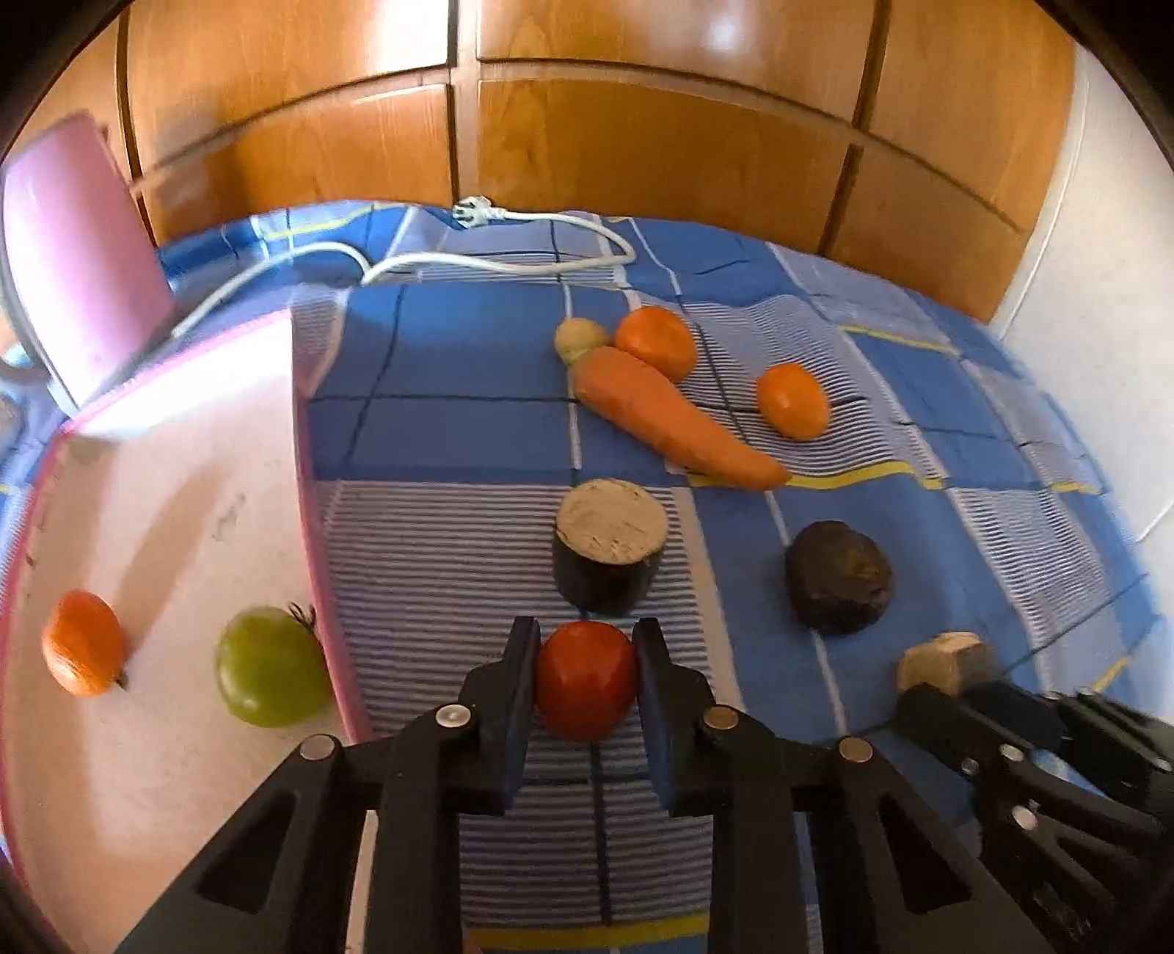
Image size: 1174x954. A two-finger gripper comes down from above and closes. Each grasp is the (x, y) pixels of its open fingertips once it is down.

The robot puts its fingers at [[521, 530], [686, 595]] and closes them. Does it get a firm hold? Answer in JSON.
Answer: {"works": true}

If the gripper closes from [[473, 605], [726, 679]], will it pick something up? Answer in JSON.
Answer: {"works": false, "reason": "misses"}

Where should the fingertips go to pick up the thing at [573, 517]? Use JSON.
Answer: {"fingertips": [[521, 535], [686, 576]]}

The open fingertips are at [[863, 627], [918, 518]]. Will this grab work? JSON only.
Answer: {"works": false, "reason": "finger_hits_object"}

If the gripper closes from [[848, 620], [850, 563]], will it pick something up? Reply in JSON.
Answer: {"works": false, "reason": "too_narrow"}

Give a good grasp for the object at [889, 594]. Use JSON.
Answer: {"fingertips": [[782, 657], [877, 537]]}

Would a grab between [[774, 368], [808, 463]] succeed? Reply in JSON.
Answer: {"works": true}

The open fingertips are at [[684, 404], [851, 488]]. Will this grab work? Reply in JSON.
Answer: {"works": false, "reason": "misses"}

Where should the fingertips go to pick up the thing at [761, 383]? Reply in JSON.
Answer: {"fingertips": [[720, 395], [851, 422]]}

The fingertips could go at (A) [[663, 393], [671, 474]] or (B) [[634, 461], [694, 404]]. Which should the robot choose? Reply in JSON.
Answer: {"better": "B", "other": "blocked"}

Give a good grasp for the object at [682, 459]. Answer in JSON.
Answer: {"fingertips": [[610, 476], [719, 407]]}

